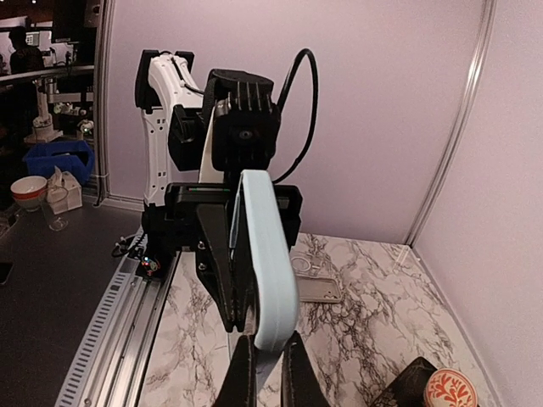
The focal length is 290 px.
Prompt: Could you tell me how far apart the surface at (x=478, y=267) and the surface at (x=428, y=278) really are? No need to be exact.
Response: 0.17m

Prompt: From the camera, how far is the surface at (x=422, y=248)? No need to be exact.
Response: 0.87m

Prompt: How far is the surface at (x=278, y=93) from me, looking through this camera? No need to be exact.
Response: 0.73m

Prompt: Can you tell how far the surface at (x=249, y=39) is from the camera? No need to be exact.
Response: 0.66m

Prompt: What's the camera's distance to the surface at (x=428, y=278)? No need to be exact.
Response: 0.75m

